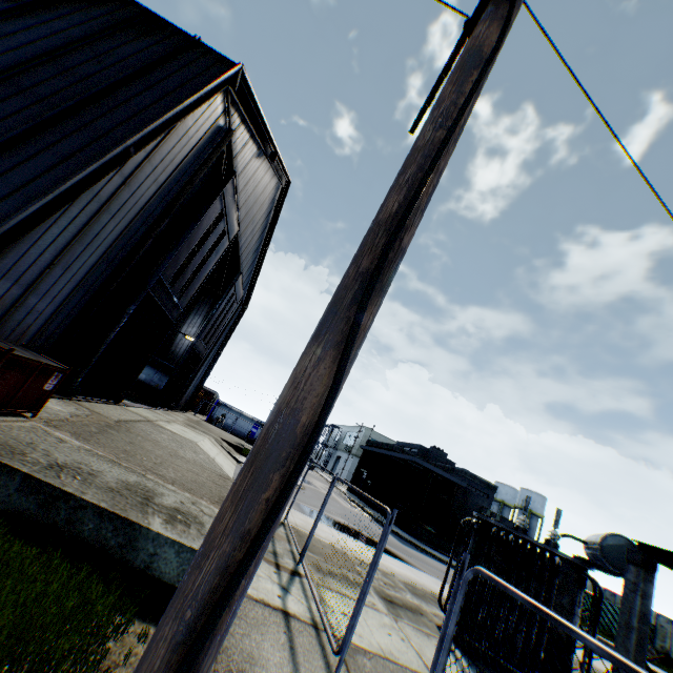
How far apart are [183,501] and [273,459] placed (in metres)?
6.82

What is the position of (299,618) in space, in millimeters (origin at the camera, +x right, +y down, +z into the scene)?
(-616, 4661, 5555)

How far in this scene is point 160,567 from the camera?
4770mm

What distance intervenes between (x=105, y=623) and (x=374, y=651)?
441 centimetres

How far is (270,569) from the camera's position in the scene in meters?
6.96

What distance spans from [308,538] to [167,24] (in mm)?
14876

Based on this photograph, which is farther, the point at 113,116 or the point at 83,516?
the point at 113,116

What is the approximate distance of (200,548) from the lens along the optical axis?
1120mm

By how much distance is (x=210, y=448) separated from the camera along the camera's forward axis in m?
17.4

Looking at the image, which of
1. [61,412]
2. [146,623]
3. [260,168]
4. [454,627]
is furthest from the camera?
[260,168]

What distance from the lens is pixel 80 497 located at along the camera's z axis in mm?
4734

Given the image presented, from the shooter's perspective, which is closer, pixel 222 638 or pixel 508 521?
pixel 222 638

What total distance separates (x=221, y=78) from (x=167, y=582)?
11945mm

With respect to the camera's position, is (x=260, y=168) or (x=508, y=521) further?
(x=508, y=521)

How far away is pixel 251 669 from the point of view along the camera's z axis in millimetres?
3893

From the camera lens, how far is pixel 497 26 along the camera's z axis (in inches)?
80.6

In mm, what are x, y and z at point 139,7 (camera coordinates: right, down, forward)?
(-5768, -9613, 9844)

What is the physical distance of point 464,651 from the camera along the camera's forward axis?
308 inches

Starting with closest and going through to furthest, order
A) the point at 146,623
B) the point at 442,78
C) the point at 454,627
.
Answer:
the point at 442,78 < the point at 454,627 < the point at 146,623

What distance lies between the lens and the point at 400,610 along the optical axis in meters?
8.41

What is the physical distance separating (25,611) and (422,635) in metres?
7.63

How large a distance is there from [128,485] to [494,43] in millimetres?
7622

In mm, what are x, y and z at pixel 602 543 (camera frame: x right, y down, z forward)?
(6349, 4941, 8047)
